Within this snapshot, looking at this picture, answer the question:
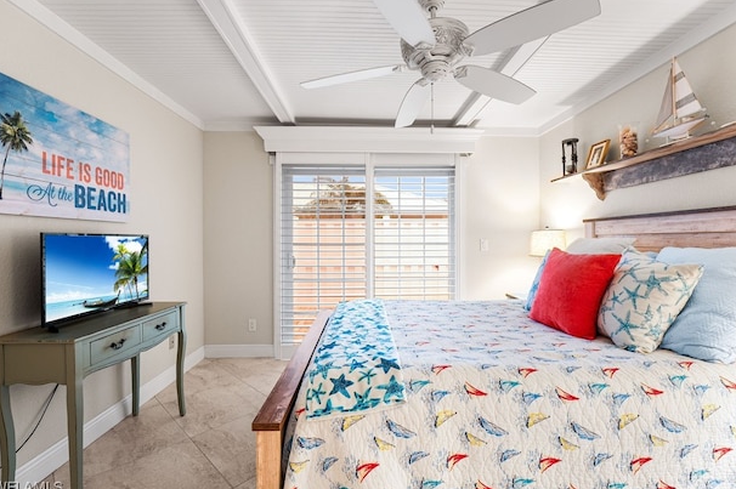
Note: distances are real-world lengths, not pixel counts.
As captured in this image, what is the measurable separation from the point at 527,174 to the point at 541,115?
63 cm

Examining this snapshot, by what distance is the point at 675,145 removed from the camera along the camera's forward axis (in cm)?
204

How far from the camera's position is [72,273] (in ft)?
6.26

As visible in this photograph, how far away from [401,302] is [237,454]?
138 centimetres

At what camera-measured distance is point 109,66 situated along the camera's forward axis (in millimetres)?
2393

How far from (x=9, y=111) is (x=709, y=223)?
11.9 ft

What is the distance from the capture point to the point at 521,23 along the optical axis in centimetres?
139

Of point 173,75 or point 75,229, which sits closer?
point 75,229

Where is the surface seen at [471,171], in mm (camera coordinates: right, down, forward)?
(1123, -787, 3893)

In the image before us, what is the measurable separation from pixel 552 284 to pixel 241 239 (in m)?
2.96

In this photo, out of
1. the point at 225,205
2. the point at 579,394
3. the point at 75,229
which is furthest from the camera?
the point at 225,205

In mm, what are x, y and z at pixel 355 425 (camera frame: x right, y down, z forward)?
(-42, 598, 1191)

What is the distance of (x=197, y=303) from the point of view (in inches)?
142

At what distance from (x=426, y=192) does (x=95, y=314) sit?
2972 millimetres

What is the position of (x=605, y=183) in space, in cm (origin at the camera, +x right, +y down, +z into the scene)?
(190, -48, 287)

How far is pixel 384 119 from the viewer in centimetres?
364

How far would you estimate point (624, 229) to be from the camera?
2609mm

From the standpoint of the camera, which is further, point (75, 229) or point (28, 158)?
point (75, 229)

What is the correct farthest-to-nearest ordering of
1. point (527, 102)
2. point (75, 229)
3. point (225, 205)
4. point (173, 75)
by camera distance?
point (225, 205) > point (527, 102) > point (173, 75) > point (75, 229)

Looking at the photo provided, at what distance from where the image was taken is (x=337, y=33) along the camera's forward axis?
6.99ft

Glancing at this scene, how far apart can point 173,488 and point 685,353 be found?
241 centimetres

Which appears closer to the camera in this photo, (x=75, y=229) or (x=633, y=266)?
(x=633, y=266)

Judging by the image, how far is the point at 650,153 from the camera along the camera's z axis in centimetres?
223
